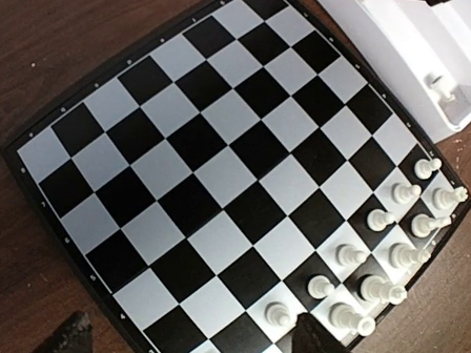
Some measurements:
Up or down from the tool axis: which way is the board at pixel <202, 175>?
down
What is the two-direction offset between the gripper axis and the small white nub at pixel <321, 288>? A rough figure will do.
right by 0.09 m, then down by 0.09 m
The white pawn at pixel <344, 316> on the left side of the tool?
no
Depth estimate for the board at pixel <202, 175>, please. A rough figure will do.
0.24 m
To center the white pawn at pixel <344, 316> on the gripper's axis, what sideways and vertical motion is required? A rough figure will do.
right by 0.10 m, then down by 0.10 m
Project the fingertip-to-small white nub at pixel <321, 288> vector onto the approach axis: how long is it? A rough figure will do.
0.10 m
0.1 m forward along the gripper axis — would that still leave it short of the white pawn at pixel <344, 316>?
no
